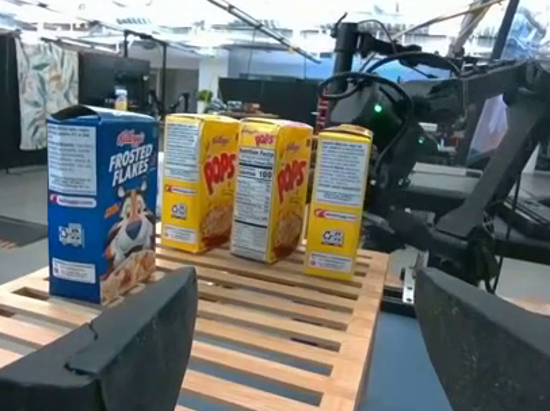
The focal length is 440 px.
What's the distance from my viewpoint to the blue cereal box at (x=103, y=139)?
Maybe 26.4 cm.

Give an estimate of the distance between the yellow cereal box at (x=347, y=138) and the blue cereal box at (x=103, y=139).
~17.7 cm

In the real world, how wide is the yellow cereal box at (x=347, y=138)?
About 4.0 cm, judging by the image.

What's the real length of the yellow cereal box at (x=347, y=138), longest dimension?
Maybe 12.5 cm.

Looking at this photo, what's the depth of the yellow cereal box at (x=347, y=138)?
Estimated at 33.9 cm.

